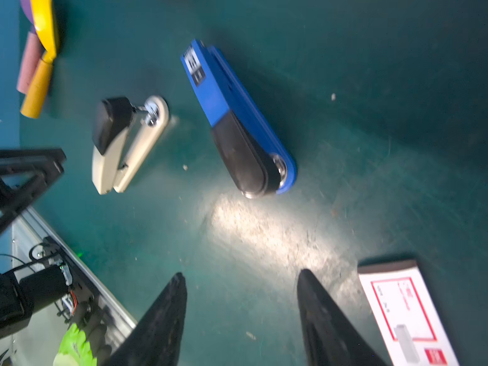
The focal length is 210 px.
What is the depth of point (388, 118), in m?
0.156
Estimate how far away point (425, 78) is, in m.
0.144
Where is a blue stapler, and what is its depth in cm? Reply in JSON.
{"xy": [260, 164], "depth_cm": 14.8}
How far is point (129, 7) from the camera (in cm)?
27.6
